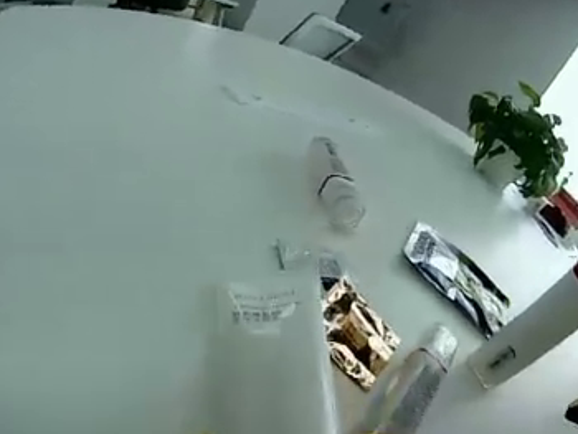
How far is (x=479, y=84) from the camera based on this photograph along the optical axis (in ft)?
7.683

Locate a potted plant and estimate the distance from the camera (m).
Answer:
(519, 134), 0.824 m

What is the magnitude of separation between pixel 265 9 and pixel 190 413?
286.4 cm

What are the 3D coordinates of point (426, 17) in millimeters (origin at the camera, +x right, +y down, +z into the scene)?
(1209, -1858, 2609)

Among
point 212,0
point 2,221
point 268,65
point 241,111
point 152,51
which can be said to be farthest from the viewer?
point 212,0

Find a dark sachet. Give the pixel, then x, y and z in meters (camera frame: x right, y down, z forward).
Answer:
(451, 273), at (0.171, 0.053, 0.336)

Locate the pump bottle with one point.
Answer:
(545, 322)

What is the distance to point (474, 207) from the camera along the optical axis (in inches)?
23.74

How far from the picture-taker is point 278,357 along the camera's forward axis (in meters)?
0.117

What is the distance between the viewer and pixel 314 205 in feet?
1.048

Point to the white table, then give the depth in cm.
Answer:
(14, 248), 15.2 cm

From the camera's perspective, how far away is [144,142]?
0.283 meters

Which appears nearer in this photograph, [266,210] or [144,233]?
[144,233]

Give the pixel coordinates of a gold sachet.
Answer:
(354, 329)

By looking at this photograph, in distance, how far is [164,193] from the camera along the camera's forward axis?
242 millimetres

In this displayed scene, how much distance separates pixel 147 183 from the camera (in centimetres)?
24.3

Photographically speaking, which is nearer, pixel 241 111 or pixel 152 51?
pixel 241 111

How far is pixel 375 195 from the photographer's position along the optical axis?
0.400 meters

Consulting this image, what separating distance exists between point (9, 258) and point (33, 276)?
22 millimetres

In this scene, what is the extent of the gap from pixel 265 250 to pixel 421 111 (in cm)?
129.1

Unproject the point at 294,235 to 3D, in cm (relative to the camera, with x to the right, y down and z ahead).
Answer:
(0.4, 1.4, 27.0)

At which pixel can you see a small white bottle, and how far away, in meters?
[331,183], 0.311 meters

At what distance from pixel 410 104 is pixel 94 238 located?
1344mm
